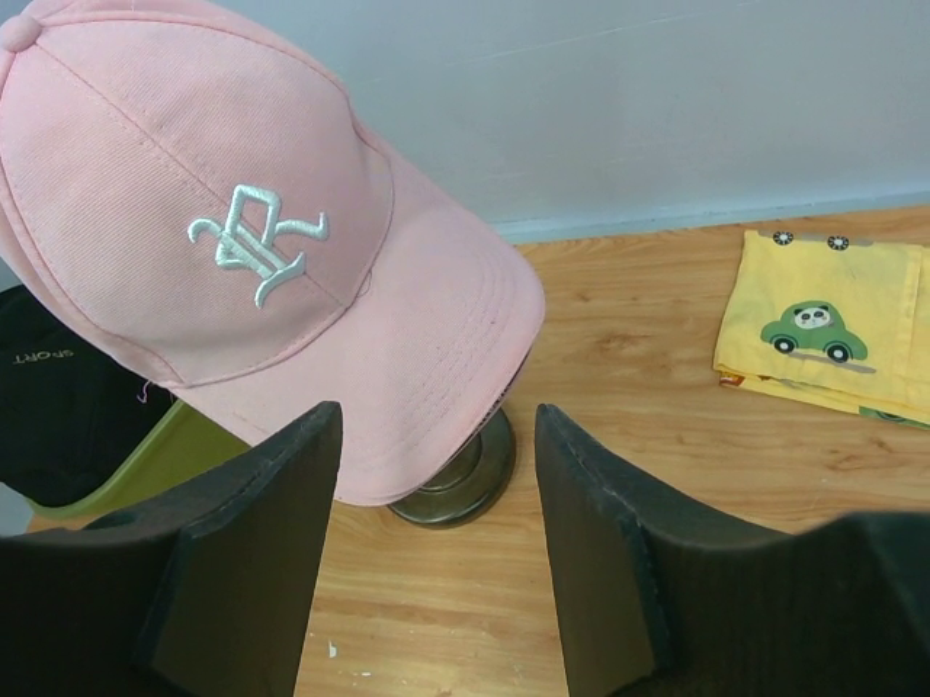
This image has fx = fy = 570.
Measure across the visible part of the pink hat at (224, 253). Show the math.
Physical size ≈ 16.2 cm
Endpoints: (147, 378), (334, 78)
Size in pixels = √((334 - 147)² + (378 - 78)²) = 354 px
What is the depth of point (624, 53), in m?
0.518
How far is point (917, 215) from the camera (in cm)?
58.0
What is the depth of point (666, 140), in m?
0.594
